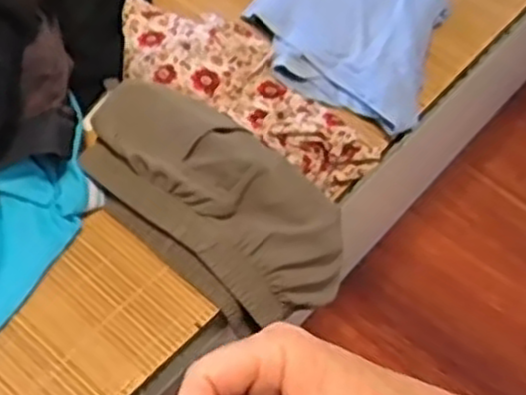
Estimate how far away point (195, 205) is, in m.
0.757
